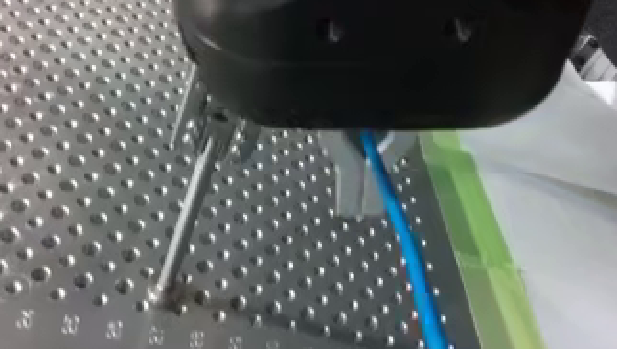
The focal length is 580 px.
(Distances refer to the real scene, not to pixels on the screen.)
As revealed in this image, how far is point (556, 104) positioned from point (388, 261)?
0.410 metres

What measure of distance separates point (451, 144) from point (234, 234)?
237 mm

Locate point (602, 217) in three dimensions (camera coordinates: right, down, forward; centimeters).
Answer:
(26.1, 3.8, 51.5)

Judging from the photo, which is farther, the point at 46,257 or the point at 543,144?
the point at 543,144

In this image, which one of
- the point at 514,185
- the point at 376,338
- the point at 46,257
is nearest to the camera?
the point at 46,257

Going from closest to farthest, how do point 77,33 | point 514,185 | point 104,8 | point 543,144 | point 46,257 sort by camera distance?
point 46,257
point 77,33
point 104,8
point 514,185
point 543,144

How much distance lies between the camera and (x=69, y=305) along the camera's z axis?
0.935 ft

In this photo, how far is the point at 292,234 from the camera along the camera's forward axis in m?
0.367

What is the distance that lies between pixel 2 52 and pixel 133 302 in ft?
0.673

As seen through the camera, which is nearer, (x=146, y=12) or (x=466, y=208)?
(x=466, y=208)

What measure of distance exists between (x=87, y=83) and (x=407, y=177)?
0.791 ft

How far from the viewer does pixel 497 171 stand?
50.2 centimetres

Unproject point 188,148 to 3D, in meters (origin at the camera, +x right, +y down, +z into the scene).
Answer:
(-0.079, -0.017, 0.387)

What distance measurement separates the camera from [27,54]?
0.400 metres

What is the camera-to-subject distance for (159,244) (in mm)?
327

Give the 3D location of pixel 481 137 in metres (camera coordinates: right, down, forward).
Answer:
(0.160, -0.034, 0.535)

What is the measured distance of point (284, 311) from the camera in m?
0.325

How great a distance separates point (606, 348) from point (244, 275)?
10.08 inches

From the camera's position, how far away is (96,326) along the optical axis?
0.282 meters

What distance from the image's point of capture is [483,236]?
43.2 cm

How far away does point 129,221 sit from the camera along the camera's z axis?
13.02 inches

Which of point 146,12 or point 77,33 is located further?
point 146,12
